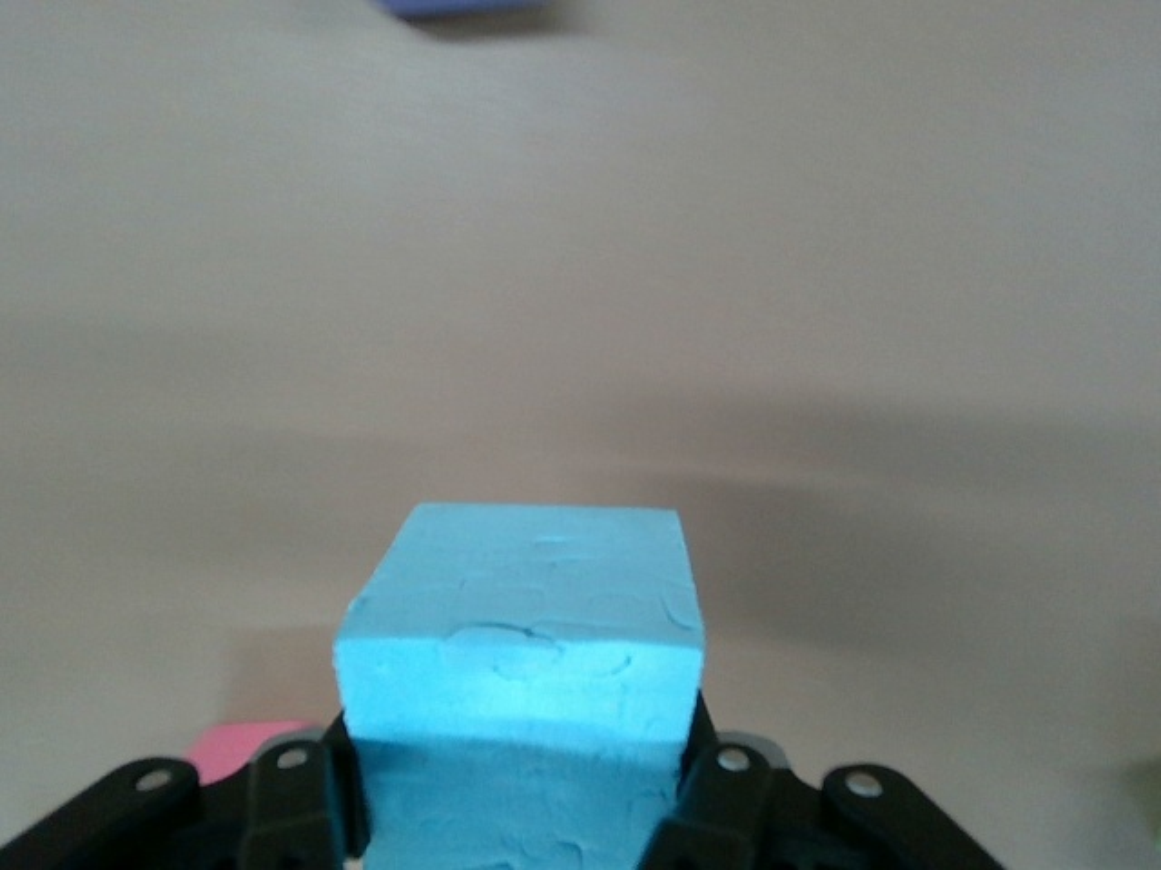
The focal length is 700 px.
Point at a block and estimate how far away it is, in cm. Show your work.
Location: (517, 647)
Opposite edges: (340, 686), (697, 686)
Size in pixels = 697 - 340 = 357 px
True size ≈ 5.8 cm
Distance from the camera = focal length · true size / size in pixels = 700 · 5.8 / 357 = 11.4 cm
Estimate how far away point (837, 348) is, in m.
0.306
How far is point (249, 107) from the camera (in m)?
0.305
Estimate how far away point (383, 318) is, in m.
0.324
